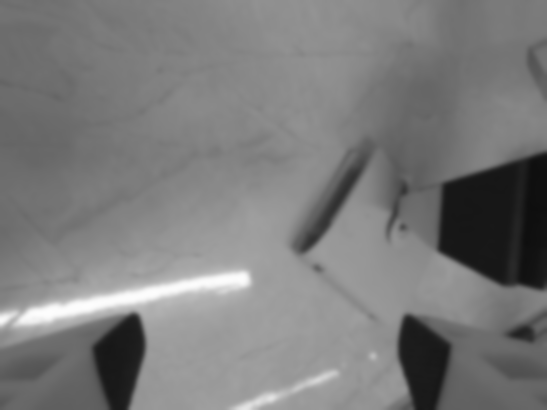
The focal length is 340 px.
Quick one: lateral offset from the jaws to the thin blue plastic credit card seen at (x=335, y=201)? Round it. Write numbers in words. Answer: right four centimetres
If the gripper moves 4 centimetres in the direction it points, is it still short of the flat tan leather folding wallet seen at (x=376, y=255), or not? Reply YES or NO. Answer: YES
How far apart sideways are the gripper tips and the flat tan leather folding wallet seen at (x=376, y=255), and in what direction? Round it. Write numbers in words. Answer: right seven centimetres
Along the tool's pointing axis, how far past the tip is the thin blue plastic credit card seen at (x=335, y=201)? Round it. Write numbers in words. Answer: eleven centimetres
